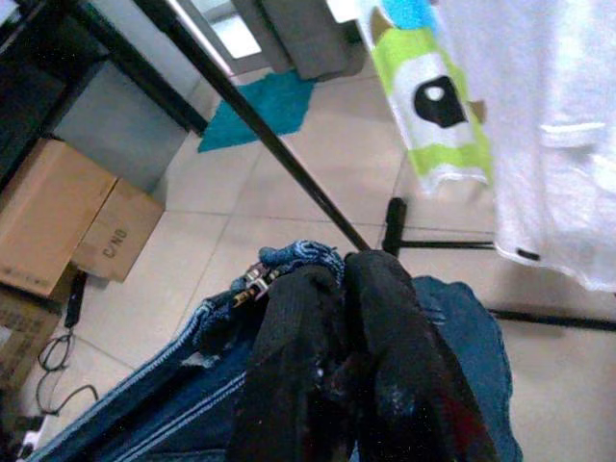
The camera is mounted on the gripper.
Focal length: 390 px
(1) Say the depth of the spot at pixel column 465, row 50. Measure in cm.
Solution: 32.9
(2) What's the depth to the spot at pixel column 85, row 267? Measure in cm.
Solution: 141.6
(3) Compute the depth of the spot at pixel column 22, row 34 in camera coordinates. Measure in cm.
Solution: 120.0
(4) How far is the spot at pixel column 465, row 50 away from the spot at pixel column 85, row 267? Measure in cm.
Solution: 148.0
